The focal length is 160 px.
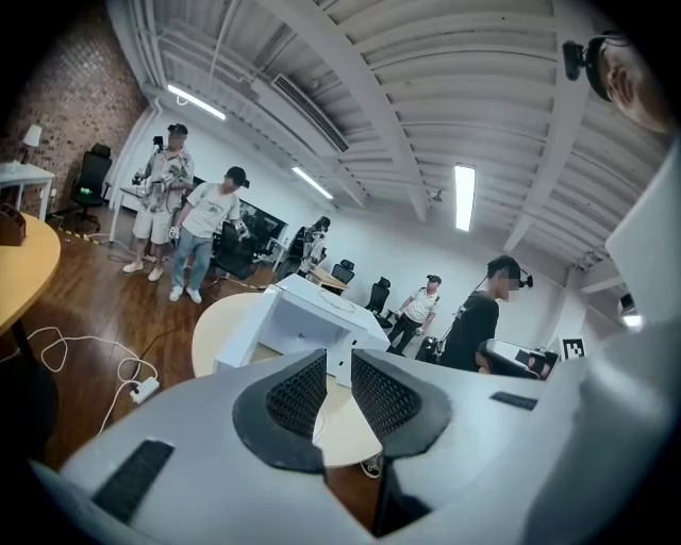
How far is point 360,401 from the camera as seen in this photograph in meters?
0.091

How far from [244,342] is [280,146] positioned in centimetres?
446.5

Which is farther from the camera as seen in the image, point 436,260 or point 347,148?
point 436,260

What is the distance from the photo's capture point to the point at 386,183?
300.2cm

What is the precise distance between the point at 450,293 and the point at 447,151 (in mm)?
2234

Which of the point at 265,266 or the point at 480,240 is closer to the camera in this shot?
the point at 480,240

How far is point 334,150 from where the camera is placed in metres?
2.166

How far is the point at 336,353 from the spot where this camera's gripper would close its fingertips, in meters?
0.550

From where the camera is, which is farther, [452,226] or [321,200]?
[321,200]

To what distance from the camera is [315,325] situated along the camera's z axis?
79.1cm

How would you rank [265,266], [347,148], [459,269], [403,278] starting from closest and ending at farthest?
[347,148] → [459,269] → [403,278] → [265,266]

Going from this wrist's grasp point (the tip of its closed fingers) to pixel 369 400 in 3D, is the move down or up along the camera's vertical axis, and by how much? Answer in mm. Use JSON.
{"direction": "down", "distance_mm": 25}

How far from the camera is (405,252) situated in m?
3.198

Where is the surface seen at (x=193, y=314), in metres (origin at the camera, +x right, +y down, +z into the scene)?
(-1.571, 0.447, 1.329)

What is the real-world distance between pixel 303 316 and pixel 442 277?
2797 mm

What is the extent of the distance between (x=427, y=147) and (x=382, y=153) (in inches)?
30.86

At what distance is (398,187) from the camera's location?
2.930 meters

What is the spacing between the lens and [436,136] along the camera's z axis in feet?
4.594

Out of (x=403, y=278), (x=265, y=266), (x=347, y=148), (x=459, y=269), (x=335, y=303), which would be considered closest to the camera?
(x=335, y=303)

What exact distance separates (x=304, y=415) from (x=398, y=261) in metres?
3.426

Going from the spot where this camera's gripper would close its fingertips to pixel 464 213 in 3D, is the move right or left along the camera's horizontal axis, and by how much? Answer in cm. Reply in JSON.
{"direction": "right", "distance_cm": 149.8}

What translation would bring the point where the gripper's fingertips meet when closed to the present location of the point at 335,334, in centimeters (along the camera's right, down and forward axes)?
(-3.1, 23.6, 60.9)

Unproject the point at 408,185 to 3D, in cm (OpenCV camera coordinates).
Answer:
(106.8, -138.2, 226.5)

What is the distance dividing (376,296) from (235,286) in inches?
97.69

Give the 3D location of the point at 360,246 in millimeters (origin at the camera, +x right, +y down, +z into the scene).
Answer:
(477, -644, 3891)

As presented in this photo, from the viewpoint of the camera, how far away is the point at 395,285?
318.6cm

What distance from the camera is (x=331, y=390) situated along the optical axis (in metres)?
0.512
